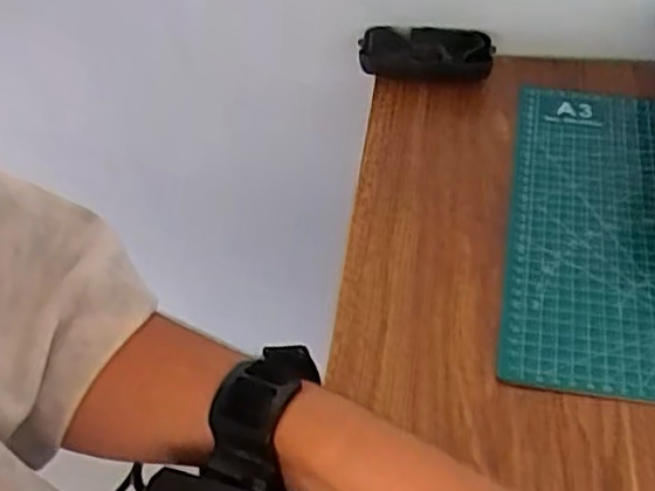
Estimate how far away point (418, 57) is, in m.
0.665
